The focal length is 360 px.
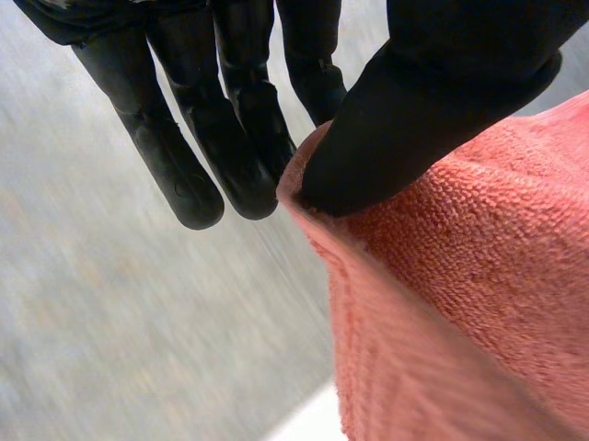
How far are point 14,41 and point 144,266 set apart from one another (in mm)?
468

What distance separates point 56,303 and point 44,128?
0.31 metres

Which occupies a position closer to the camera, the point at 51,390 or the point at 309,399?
the point at 51,390

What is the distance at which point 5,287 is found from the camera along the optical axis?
58.0 cm

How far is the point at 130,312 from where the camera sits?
628mm

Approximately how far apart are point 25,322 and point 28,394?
112 mm

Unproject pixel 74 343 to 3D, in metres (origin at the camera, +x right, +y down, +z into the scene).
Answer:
(-0.367, 0.199, 0.594)

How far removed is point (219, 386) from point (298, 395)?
15.4cm

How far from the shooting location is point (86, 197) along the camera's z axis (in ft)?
2.10

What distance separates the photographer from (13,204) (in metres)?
0.60

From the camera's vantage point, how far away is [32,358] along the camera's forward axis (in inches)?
22.58

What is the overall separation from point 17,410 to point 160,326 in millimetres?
235

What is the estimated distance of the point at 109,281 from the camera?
0.63m

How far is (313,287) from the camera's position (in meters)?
0.74

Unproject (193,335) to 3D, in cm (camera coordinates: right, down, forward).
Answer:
(-18.4, 20.4, 65.3)

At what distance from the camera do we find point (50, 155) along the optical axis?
63.2 cm

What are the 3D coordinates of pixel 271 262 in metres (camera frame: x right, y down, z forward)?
(-0.049, 0.077, 0.722)

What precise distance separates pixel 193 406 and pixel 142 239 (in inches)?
12.27

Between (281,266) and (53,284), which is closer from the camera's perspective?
(53,284)

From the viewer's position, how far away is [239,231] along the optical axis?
0.71m
